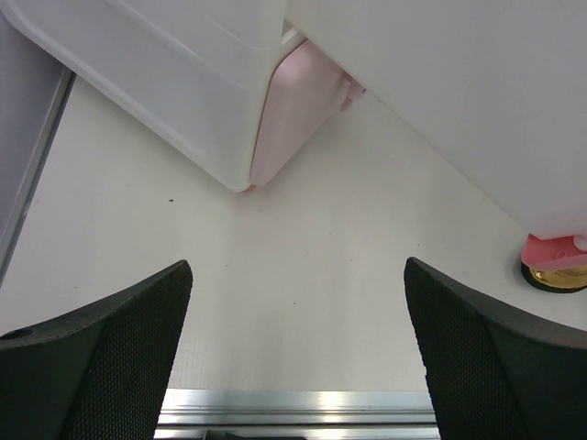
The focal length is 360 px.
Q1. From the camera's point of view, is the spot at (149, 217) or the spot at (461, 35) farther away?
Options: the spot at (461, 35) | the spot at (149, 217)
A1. the spot at (149, 217)

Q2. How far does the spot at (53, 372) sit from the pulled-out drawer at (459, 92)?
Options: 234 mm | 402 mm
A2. 234 mm

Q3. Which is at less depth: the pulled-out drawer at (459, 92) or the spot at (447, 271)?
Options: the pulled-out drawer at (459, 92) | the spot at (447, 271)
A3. the pulled-out drawer at (459, 92)

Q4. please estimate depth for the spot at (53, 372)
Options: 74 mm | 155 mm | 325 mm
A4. 74 mm

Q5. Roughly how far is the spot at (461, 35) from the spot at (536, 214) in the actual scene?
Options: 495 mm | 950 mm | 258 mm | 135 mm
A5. 135 mm

